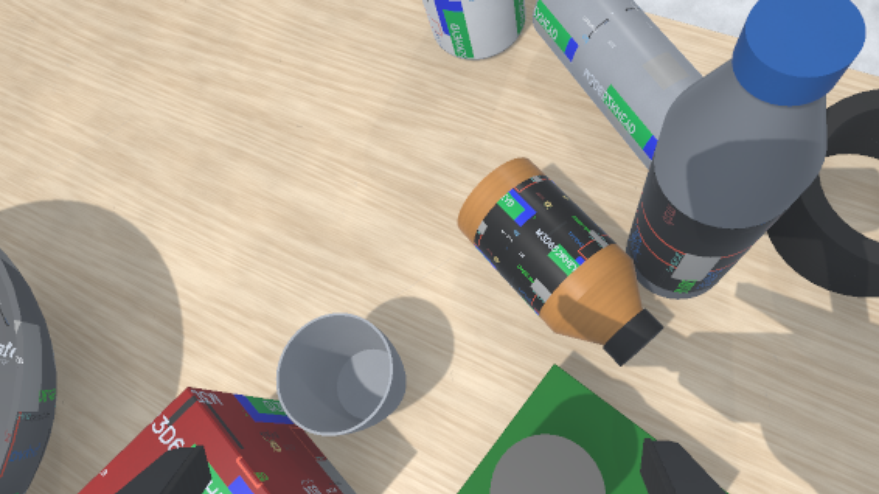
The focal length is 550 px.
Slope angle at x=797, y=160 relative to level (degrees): 67
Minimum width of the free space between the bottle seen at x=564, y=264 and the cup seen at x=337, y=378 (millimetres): 69
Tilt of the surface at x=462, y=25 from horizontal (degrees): 90
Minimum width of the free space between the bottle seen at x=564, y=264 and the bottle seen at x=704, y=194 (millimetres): 4
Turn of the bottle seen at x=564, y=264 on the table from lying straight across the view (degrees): 51
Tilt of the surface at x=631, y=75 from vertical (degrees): 61
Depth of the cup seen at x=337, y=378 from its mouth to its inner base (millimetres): 54
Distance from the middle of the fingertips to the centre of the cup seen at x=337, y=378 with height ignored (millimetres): 94
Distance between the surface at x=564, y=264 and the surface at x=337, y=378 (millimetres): 151
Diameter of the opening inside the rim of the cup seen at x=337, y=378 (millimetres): 57
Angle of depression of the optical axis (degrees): 66
